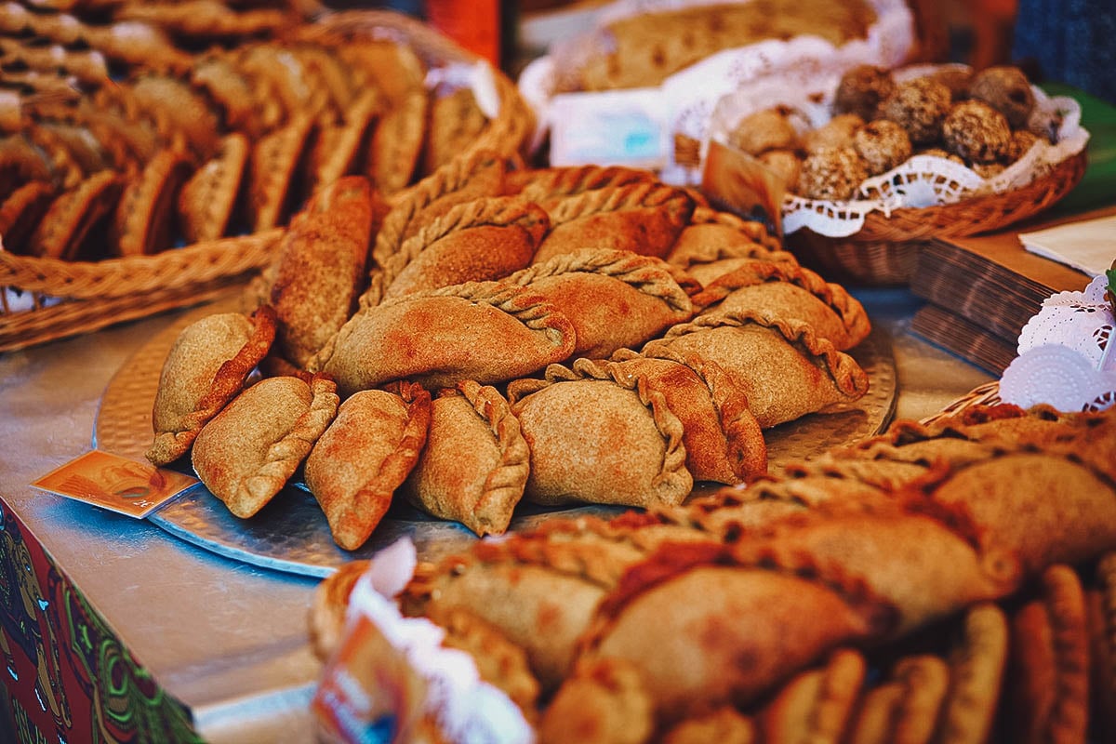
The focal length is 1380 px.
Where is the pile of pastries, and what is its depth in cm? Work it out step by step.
Location: (504, 352)
Endpoints: (158, 385), (867, 318)
Size in the image = √((867 - 158)² + (385 - 318)²) = 712 px
Physical size ≈ 37.8 cm
Depth = focal length × physical size / size in the image = 1380 × 37.8 / 712 = 73.3 cm
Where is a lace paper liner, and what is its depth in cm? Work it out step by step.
Location: (906, 175)
Endpoints: (705, 145), (1083, 149)
Size in the image = √((1083 - 705)² + (149 - 145)²) = 378 px
Physical size ≈ 24.3 cm
Depth = focal length × physical size / size in the image = 1380 × 24.3 / 378 = 88.7 cm
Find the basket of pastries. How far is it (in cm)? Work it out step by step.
Location: (903, 158)
Endpoints: (712, 135), (1083, 149)
Size in the image = √((1083 - 712)² + (149 - 135)²) = 371 px
Physical size ≈ 24.3 cm
Depth = focal length × physical size / size in the image = 1380 × 24.3 / 371 = 90.4 cm
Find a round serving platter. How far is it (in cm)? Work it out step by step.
Location: (434, 538)
Endpoints: (94, 444), (886, 421)
Size in the image = √((886 - 94)² + (444 - 421)²) = 792 px
Physical size ≈ 40.6 cm
Depth = focal length × physical size / size in the image = 1380 × 40.6 / 792 = 70.7 cm
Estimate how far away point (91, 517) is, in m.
0.72
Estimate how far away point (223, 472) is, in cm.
69.0
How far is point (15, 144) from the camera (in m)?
0.95
